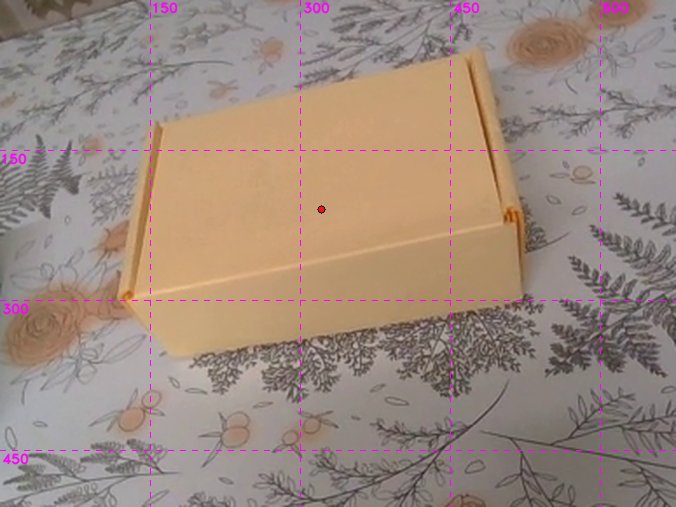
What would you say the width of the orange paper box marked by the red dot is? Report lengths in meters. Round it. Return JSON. {"result_m": 0.15}
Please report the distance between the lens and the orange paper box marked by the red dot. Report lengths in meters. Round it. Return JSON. {"result_m": 0.26}
